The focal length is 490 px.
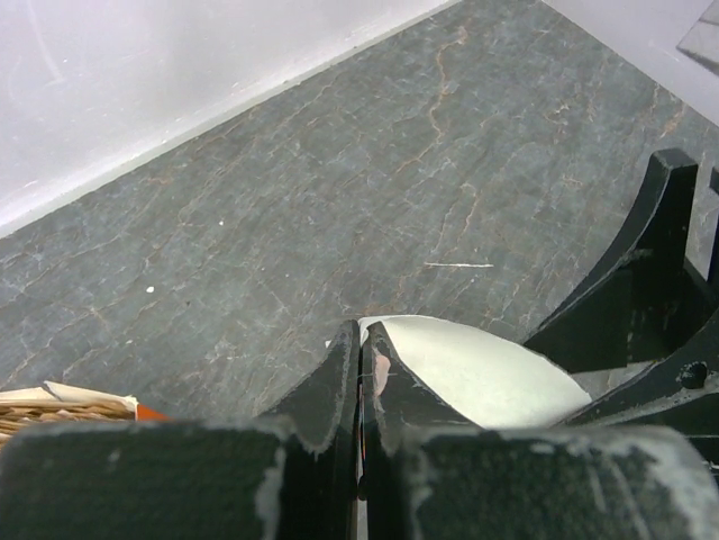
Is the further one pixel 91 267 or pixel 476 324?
pixel 91 267

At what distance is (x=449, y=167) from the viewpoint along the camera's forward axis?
54.5 centimetres

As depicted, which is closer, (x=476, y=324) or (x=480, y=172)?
(x=476, y=324)

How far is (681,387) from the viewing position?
0.15 metres

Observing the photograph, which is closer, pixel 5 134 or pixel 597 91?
pixel 5 134

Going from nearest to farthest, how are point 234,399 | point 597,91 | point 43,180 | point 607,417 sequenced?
point 607,417, point 234,399, point 43,180, point 597,91

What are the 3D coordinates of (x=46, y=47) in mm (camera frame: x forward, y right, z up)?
(441, -283, 201)

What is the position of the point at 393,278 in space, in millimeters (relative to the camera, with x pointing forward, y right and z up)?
(486, 34, -8)

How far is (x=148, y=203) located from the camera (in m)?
0.53

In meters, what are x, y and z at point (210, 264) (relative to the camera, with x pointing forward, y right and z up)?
(0.496, -0.151, 0.005)

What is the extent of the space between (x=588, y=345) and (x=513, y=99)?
449 millimetres

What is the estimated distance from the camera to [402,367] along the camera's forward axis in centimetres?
10.5

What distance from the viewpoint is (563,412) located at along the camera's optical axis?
17.3cm

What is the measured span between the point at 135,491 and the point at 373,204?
502 mm

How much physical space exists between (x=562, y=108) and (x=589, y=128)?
41 millimetres

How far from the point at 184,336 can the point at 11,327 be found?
0.559 feet

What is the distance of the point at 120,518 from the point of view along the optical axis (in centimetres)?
3.0

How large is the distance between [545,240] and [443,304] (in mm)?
133

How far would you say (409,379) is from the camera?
9.7cm

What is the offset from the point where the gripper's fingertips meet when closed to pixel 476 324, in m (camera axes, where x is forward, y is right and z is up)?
(0.312, 0.111, -0.033)

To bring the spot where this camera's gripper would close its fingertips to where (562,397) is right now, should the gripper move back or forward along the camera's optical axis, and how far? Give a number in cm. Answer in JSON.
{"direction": "forward", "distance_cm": 2.4}

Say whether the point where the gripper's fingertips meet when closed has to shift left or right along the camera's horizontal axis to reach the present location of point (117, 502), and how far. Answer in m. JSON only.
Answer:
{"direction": "left", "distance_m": 0.016}

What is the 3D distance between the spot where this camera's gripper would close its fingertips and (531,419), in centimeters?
7.1

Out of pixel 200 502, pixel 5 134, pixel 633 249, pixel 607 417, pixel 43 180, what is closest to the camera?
pixel 200 502

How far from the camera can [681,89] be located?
0.59 metres

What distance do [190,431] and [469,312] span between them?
450mm

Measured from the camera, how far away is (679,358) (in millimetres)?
153
